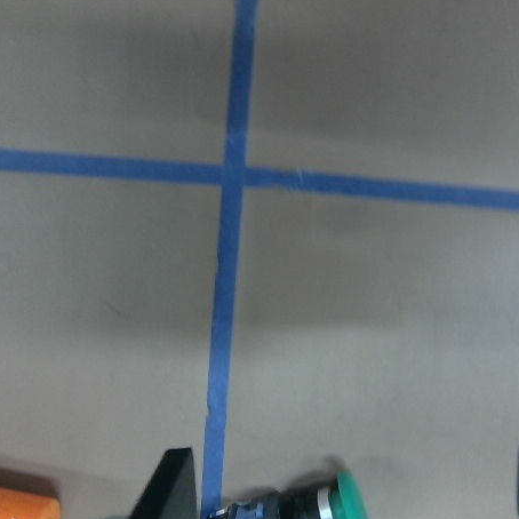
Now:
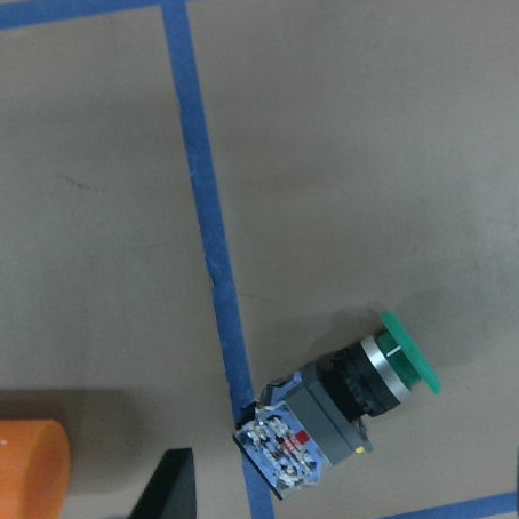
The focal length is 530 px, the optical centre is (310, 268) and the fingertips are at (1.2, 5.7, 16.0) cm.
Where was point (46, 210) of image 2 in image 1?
[84, 327]
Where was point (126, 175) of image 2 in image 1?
[158, 313]
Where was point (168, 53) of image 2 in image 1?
[219, 224]
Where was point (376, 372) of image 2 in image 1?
out of view
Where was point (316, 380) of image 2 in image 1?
out of view
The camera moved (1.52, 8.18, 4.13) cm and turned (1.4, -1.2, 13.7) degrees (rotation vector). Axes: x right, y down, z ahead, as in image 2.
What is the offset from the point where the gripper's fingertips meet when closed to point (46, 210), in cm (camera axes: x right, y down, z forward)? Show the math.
Match in image 1: (84, 327)
Lens distortion: small
With the camera's turn undone = (84, 327) rotated by (-1.4, 1.2, -13.7) degrees = (118, 390)
Shift in y = 390 - 210 = 180 px
Pixels from centre = 390 - 268 = 122 px
Depth = (focal length * move down - pixels from centre * move ahead) / shift = (530 * 8.18 - 122 * 4.13) / 180 = (4335.4 - 503.86) / 180 = 3831.54 / 180 = 21.3 cm
Right of the camera = (x - centre x) * depth / focal length = (46 - 310) * 21.3 / 530 = -10.6 cm
Down from the camera = (y - centre y) * depth / focal length = (210 - 268) * 21.3 / 530 = -2.3 cm
Offset = (right, down, depth) - fingertips = (-10.6, -2.3, 21.3) - (1.2, 5.7, 16.0) = (-11.8, -8.0, 5.3) cm
Between the fingers? no
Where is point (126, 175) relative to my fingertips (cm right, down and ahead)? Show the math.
Match in image 1: (158, 313)
Lens distortion: small
With the camera's turn undone = (158, 313) rotated by (-1.4, 1.2, -13.7) degrees = (186, 359)
Shift in y = 359 - 175 = 184 px
Pixels from centre = 359 - 268 = 91 px
Depth = (focal length * move down - pixels from centre * move ahead) / shift = (530 * 8.18 - 91 * 4.13) / 184 = (4335.4 - 375.83) / 184 = 3959.57 / 184 = 21.5 cm
Right of the camera = (x - centre x) * depth / focal length = (126 - 310) * 21.5 / 530 = -7.5 cm
Down from the camera = (y - centre y) * depth / focal length = (175 - 268) * 21.5 / 530 = -3.8 cm
Offset = (right, down, depth) - fingertips = (-7.5, -3.8, 21.5) - (1.2, 5.7, 16.0) = (-8.7, -9.5, 5.5) cm
Between the fingers? no
